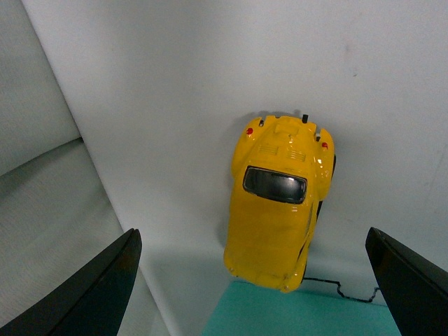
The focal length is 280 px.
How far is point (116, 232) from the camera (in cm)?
22.0
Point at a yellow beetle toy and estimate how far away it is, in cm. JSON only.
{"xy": [280, 203], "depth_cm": 11.6}
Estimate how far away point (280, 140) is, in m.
0.119
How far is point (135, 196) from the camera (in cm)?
20.3
